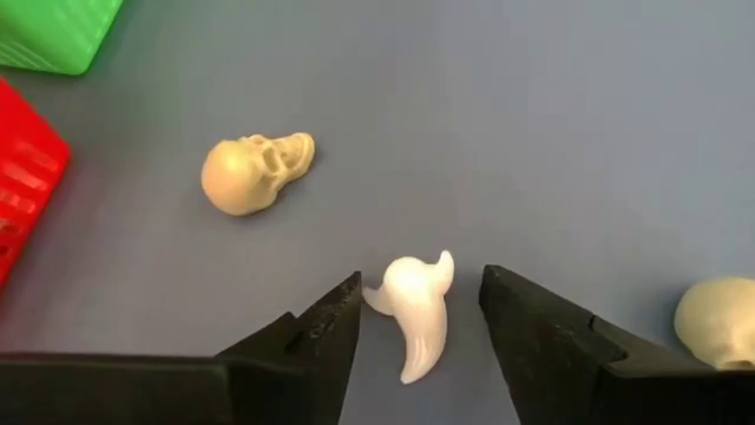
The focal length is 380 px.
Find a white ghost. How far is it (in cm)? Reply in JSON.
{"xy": [415, 318], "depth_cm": 10.2}
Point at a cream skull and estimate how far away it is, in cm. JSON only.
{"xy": [255, 174], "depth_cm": 10.9}
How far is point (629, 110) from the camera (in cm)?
13.5
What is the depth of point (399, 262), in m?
0.11
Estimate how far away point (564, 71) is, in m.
0.14
